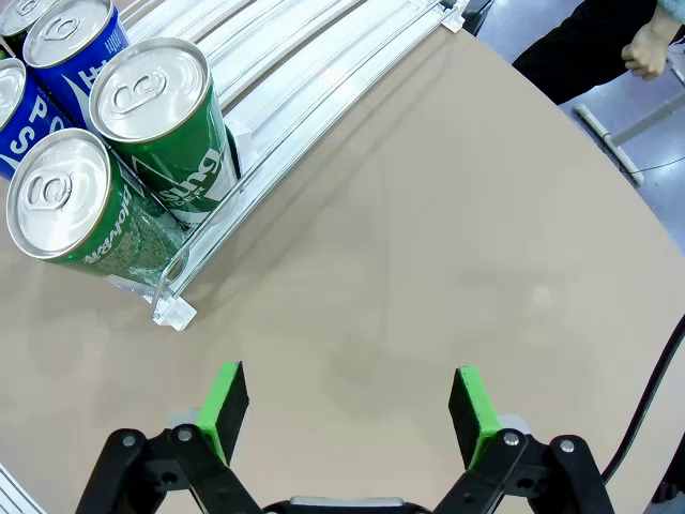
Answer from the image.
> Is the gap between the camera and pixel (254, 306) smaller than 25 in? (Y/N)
Y
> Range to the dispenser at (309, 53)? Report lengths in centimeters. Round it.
It's 29 cm away.
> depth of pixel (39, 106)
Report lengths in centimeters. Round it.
Estimated at 13 cm.
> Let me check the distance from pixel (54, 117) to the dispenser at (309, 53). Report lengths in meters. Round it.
About 0.21 m apart.
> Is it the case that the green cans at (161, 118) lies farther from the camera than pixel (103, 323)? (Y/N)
N
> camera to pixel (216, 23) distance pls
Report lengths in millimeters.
Looks like 285 mm.
